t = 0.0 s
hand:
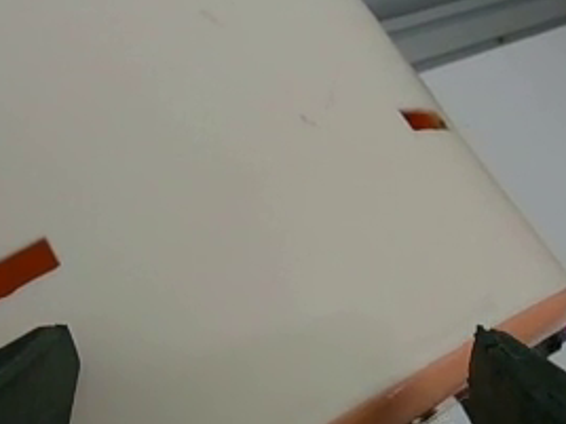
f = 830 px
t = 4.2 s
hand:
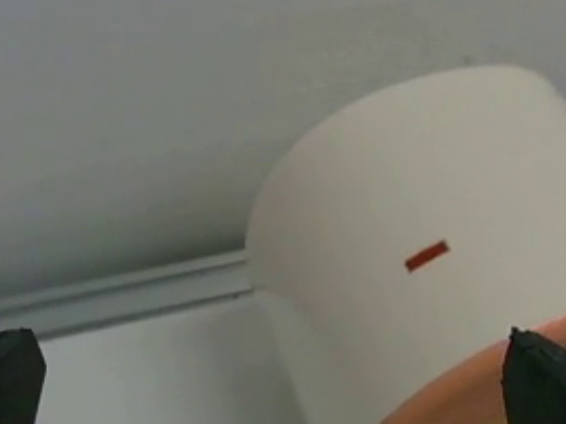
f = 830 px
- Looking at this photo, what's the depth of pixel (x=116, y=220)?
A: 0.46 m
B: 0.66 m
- B
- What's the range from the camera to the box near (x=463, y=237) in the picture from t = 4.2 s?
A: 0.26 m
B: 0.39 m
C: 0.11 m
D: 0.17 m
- B
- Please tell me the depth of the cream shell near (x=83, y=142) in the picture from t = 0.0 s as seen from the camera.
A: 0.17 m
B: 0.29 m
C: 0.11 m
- A
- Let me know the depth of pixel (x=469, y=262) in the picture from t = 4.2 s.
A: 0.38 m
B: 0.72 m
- A
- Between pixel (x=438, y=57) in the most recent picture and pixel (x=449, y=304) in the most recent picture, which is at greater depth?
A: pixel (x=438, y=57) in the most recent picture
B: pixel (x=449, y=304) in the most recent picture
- A
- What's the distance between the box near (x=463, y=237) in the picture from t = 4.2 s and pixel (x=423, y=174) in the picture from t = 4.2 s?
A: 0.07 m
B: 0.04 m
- B
